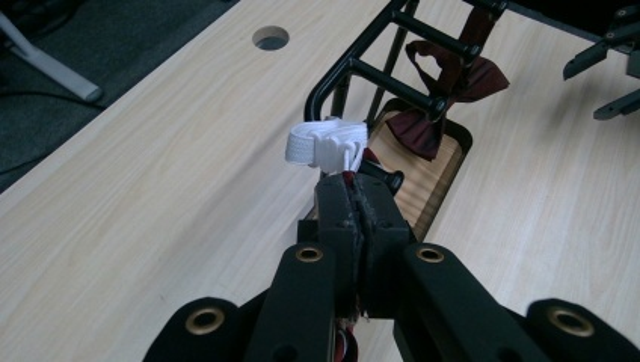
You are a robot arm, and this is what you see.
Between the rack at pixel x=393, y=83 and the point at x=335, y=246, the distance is 10 cm.
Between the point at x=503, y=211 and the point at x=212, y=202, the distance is 30 cm.
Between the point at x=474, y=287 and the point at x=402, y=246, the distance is 2 cm.
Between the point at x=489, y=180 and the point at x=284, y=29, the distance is 33 cm.
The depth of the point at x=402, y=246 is 8 cm.
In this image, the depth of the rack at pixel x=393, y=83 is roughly 16 cm.
